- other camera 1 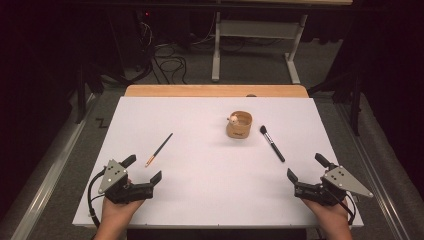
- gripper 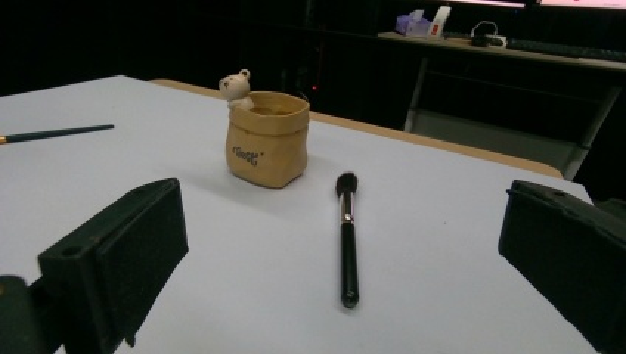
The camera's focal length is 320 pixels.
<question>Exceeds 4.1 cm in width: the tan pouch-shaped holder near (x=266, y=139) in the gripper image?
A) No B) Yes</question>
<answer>B)</answer>
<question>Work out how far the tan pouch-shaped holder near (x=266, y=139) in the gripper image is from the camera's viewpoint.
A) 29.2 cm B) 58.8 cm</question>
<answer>A)</answer>
